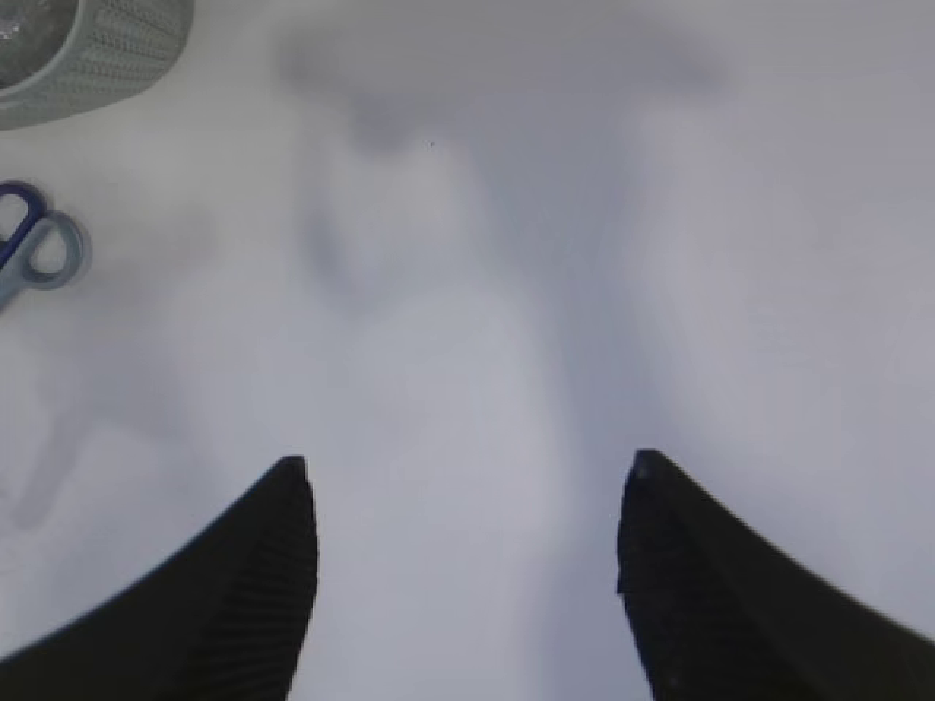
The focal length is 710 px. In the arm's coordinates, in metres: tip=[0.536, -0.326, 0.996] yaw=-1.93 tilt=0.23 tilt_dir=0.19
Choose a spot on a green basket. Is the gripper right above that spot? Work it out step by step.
Green basket: pixel (89, 53)
Spot straight below the gripper: (510, 281)
Gap right in the picture ≈ -0.133 m
Gap up in the picture ≈ 0.084 m
Picture right, in the arm's axes = (cos(yaw), sin(yaw)) = (cos(-1.93), sin(-1.93)) = (-0.352, -0.936)
Picture up, in the arm's axes = (-sin(yaw), cos(yaw)) = (0.936, -0.352)
Move = gap right · picture right + gap up · picture up = -0.133 · (-0.352, -0.936) + 0.084 · (0.936, -0.352) = (0.125, 0.095) m
Goal = tip + move = (0.536, -0.326) + (0.125, 0.095) = (0.661, -0.231) m
Distance to move = √(0.125² + 0.095²) = 0.157 m
Lined up (within 0.02 m)? 0.157 ≥ 0.02, so no
